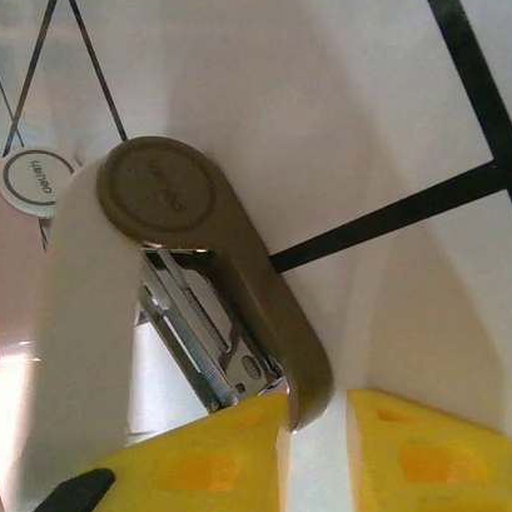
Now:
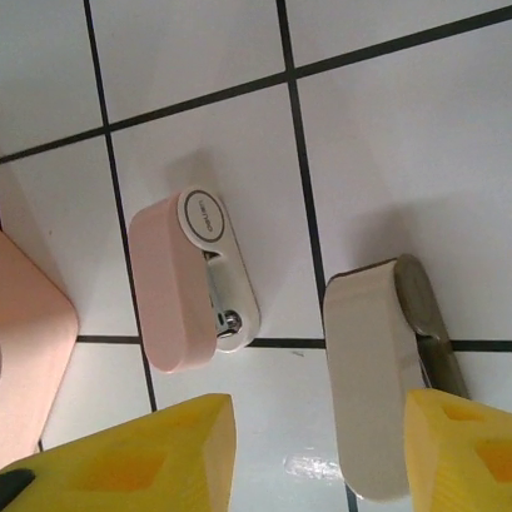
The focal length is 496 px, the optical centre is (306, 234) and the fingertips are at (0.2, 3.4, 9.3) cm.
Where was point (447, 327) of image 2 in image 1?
[263, 238]
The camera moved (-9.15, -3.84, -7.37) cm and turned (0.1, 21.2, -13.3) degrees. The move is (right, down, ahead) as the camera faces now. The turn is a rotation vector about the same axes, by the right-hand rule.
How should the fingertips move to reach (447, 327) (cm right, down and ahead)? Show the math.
In image 1: (263, 238)
Lens distortion: small
With the camera's turn undone = (263, 238) rotated by (-0.1, -21.2, 13.3) degrees = (64, 205)
Shift in x = 64 - 447 = -383 px
Pixels from centre = 64 - 306 = -242 px
Depth = (focal length * move right - pixels from centre * move ahead) / shift = (496 * (-9.15) - (-242) * (-7.37)) / (-383) = (-4538.4 - 1783.54) / (-383) = -6321.94 / (-383) = 16.5 cm
Right of the camera = (x - centre x) * depth / focal length = (447 - 306) * 16.5 / 496 = 4.7 cm
Down from the camera = (y - centre y) * depth / focal length = (327 - 234) * 16.5 / 496 = 3.1 cm
From the fingertips = (right, down, depth) - fingertips = (4.7, 3.1, 16.5) - (0.2, 3.4, 9.3) = (4.5, -0.3, 7.2) cm
Between the fingers? no
